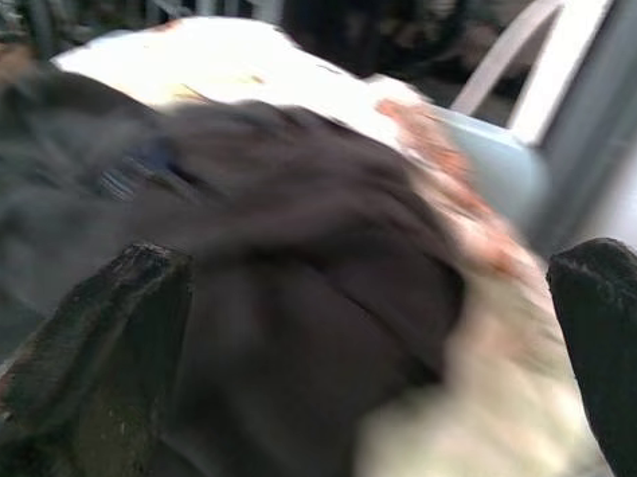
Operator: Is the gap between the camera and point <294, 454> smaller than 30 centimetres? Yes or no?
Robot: Yes.
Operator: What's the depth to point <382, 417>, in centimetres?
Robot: 18.1 centimetres.
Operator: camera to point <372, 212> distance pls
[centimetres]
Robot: 18.4 centimetres.
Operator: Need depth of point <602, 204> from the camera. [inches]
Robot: 28.3 inches.
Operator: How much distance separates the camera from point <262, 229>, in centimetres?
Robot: 16.7 centimetres.
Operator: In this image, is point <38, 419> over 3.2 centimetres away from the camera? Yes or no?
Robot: Yes.
